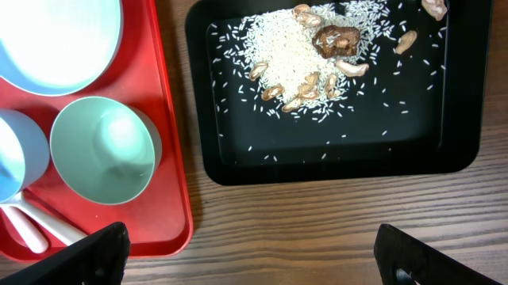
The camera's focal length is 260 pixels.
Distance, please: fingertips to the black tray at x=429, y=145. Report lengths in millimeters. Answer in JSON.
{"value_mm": 270}
